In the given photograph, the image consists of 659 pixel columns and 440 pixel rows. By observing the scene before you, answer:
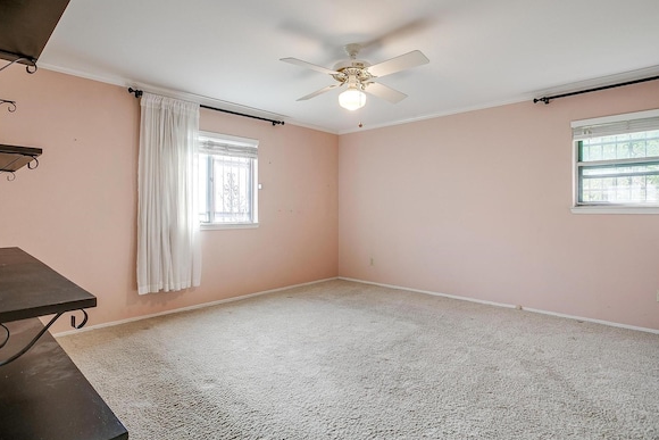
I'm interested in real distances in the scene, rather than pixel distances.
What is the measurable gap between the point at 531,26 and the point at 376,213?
3338 mm

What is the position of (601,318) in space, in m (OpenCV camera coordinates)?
(2.77, 1.01, 3.70)

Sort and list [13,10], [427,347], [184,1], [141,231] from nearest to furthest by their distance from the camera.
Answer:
[13,10] < [184,1] < [427,347] < [141,231]

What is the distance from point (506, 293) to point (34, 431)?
4476 mm

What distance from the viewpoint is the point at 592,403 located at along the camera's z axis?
2.17 metres

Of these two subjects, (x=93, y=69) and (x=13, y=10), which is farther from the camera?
(x=93, y=69)

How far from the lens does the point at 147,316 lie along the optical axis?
3853mm

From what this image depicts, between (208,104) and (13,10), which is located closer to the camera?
(13,10)

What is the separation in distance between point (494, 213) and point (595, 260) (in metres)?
1.11

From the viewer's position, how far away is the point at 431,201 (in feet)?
16.2

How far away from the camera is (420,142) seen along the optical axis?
5010 millimetres

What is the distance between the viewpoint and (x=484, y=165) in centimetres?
445

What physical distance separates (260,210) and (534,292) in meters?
3.49

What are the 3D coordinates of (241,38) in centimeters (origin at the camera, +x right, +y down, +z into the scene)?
(-66, -137, 271)

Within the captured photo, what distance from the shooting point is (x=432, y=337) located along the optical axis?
10.8 feet

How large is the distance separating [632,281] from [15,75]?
232 inches

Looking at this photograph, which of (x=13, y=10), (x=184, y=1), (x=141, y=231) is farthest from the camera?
(x=141, y=231)

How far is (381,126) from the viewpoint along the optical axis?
17.8 feet

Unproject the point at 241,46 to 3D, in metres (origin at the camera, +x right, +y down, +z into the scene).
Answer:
(-0.70, -1.38, 2.84)

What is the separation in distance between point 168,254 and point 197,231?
15.7 inches

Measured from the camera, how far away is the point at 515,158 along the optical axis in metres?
4.20

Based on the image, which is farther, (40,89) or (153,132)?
(153,132)

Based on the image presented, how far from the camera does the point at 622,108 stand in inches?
139
